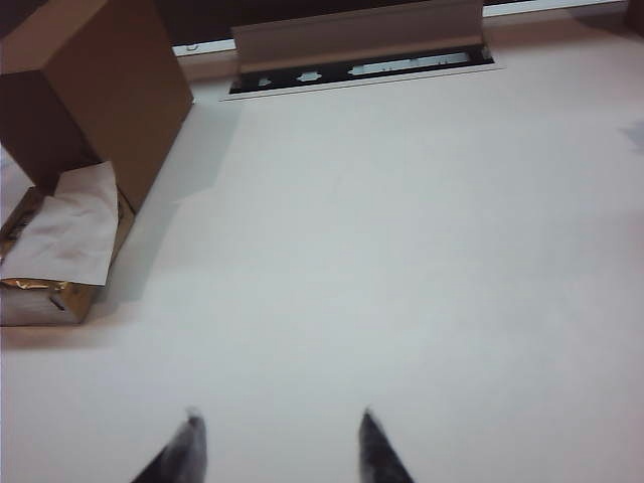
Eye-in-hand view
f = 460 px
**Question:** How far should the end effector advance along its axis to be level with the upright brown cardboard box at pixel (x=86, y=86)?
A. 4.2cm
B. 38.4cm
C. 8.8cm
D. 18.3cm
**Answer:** B. 38.4cm

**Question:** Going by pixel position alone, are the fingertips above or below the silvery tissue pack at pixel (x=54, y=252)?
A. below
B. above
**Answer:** A. below

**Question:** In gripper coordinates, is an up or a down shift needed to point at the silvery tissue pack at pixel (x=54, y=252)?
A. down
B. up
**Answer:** A. down

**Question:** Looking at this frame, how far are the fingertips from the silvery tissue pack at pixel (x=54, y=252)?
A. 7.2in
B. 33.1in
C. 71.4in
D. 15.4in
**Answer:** D. 15.4in

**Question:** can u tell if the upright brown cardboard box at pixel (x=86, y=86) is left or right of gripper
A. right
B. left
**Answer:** B. left

